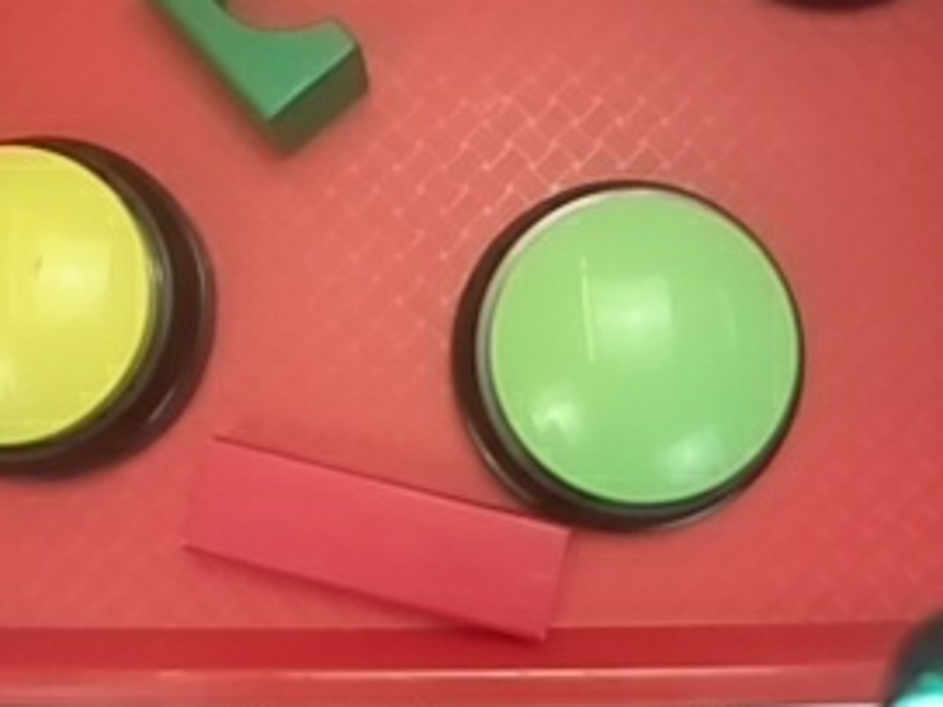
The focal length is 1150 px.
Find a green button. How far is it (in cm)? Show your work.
Location: (632, 351)
Endpoints: (526, 233), (756, 463)
Apparent span = sqrt((756 - 526)^2 + (463 - 233)^2) = 325 px
Real span: about 7.5 cm
Distance = focal length * real span / apparent span = 1150 * 7.5 / 325 = 26.5 cm
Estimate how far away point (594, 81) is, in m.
0.303
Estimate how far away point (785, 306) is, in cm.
26.5
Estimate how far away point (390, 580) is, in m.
0.279
